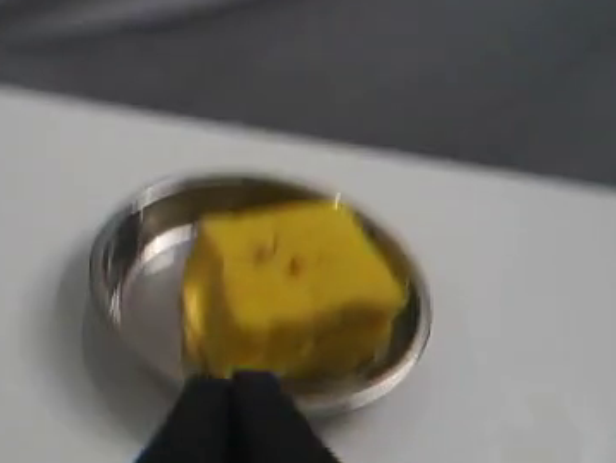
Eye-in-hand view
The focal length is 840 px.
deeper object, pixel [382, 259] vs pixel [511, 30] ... pixel [511, 30]
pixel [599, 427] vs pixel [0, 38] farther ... pixel [0, 38]
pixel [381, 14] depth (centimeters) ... 121
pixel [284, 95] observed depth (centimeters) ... 129
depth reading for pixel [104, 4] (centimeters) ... 122
